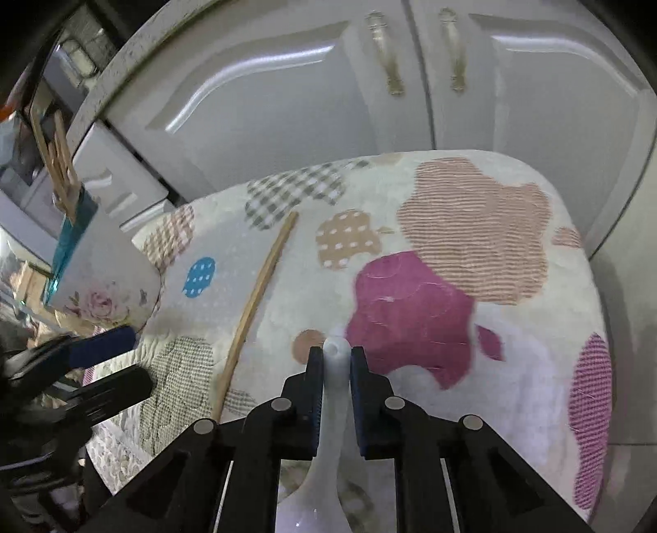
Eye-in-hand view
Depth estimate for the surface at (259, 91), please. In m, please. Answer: 0.222 meters
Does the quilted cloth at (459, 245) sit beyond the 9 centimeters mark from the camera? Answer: Yes
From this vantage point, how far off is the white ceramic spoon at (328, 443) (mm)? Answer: 116 millimeters
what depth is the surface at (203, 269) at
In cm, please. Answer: 21.3 centimeters
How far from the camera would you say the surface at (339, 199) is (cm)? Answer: 19.2 centimeters
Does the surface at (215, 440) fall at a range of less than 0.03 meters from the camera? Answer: No
